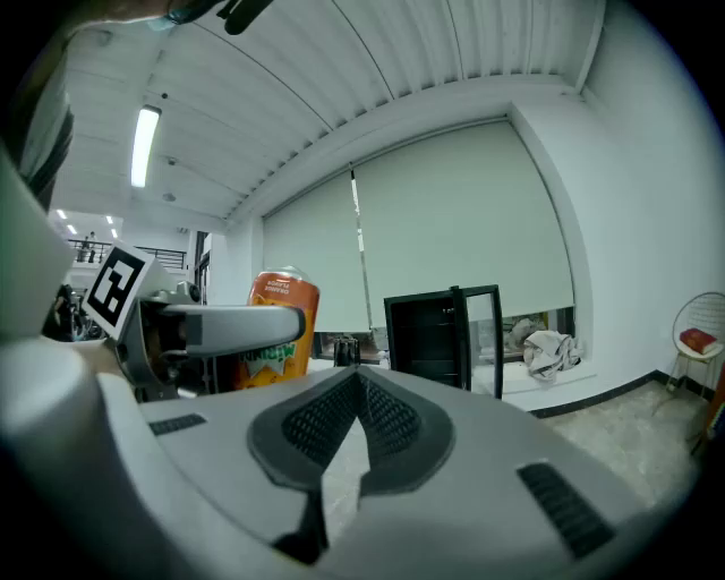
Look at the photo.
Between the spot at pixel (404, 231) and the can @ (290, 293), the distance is 1.43 meters.
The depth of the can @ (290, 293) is 0.13 meters.
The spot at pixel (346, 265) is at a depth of 1.68 meters.
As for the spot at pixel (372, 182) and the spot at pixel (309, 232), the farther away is the spot at pixel (309, 232).
